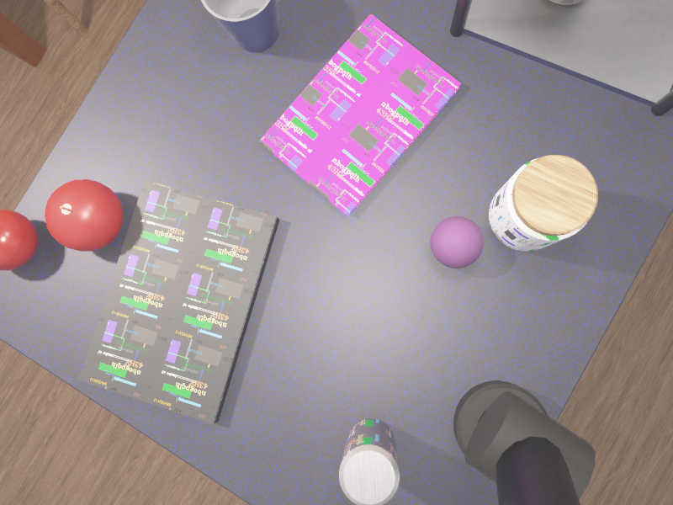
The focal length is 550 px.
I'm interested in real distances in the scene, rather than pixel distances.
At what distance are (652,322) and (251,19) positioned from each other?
1.25 meters

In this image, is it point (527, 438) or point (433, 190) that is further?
point (433, 190)

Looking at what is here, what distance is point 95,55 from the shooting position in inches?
62.31

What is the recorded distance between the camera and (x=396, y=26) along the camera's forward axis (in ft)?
2.18

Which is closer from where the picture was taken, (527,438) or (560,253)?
(527,438)

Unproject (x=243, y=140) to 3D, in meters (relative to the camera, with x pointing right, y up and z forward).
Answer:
(-0.112, 0.135, 0.664)

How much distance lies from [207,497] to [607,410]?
1029mm

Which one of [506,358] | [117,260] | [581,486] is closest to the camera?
[581,486]

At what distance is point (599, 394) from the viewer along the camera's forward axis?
136.8 centimetres

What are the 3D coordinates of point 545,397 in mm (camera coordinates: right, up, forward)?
(228, -158, 603)

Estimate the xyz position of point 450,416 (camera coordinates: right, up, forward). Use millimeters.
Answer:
(126, -180, 609)

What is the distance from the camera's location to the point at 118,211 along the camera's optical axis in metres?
0.62

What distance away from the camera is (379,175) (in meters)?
0.63

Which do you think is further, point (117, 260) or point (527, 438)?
point (117, 260)

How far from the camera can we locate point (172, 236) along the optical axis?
25.15 inches

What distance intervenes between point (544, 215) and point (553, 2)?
289mm

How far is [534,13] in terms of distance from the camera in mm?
642

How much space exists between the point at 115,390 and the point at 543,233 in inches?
19.16

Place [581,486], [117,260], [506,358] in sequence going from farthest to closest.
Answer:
[117,260] > [506,358] > [581,486]

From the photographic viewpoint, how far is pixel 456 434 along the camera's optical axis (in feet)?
1.91

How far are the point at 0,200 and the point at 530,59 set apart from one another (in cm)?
148.5

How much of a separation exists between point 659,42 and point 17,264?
0.77 m

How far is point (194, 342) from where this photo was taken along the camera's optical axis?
2.043 feet
